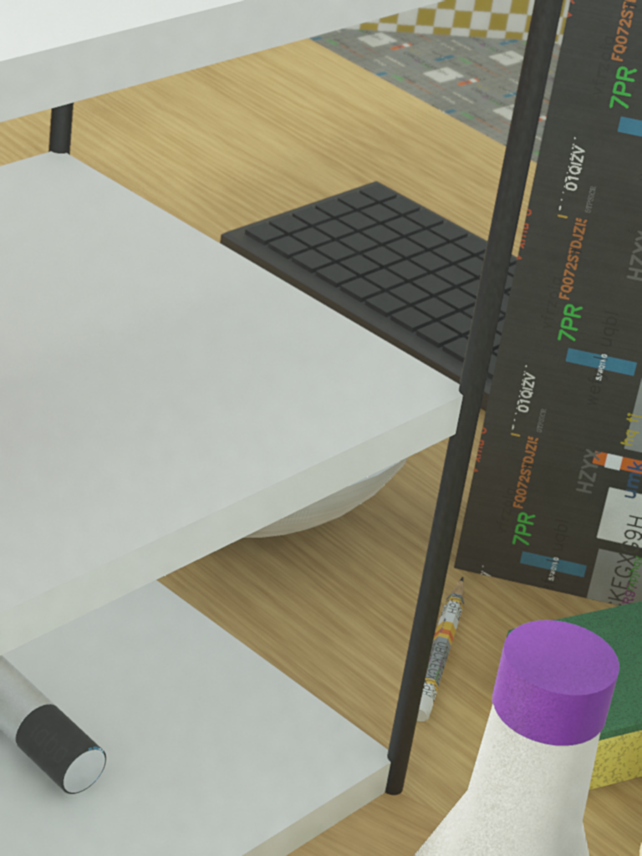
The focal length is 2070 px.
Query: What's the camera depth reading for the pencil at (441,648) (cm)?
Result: 89.2 centimetres
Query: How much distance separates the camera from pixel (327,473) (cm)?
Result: 68.0 centimetres
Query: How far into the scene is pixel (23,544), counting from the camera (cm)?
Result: 61.6 centimetres
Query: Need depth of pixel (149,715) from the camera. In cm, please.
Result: 81.7 centimetres
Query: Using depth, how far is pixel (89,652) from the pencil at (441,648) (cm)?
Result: 15.4 centimetres
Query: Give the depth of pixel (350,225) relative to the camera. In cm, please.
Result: 119.7 centimetres
